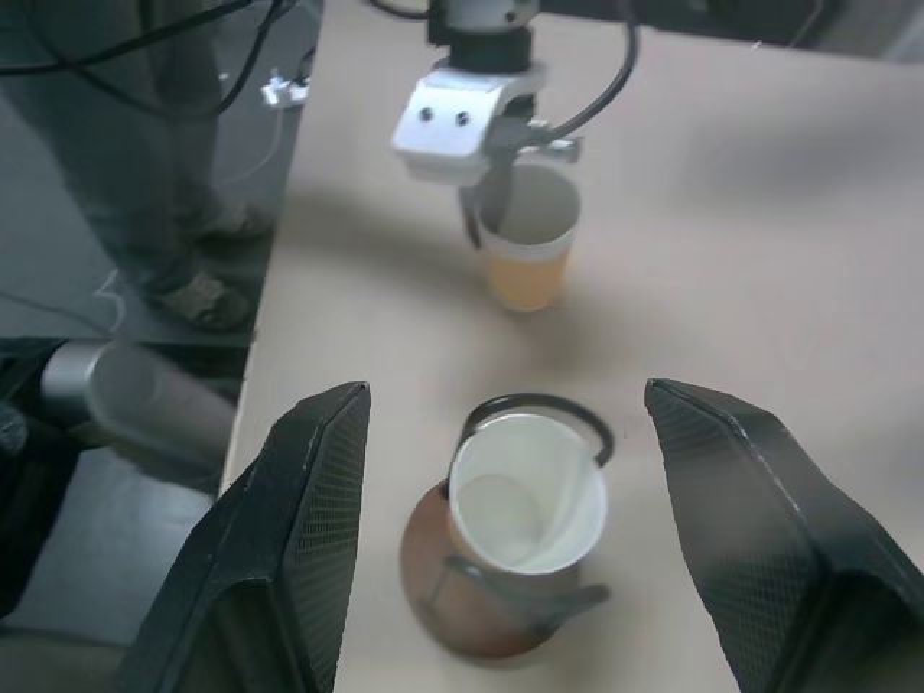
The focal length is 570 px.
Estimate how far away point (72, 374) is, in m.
0.429
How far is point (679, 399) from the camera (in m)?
0.091
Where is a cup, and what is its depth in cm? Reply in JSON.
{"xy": [524, 249], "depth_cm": 34.6}
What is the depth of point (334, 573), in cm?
7.5
